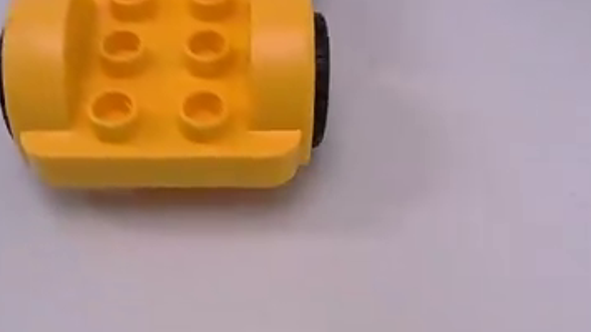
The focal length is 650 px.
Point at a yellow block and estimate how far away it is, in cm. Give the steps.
Pixel: (141, 83)
Endpoints: (4, 76), (314, 76)
Size in pixels = 314 - 4 = 310 px
Physical size ≈ 5.4 cm
Depth = focal length · physical size / size in pixels = 650 · 5.4 / 310 = 11.3 cm
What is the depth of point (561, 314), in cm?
12.1
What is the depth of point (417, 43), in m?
0.158
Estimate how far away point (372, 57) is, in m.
0.156
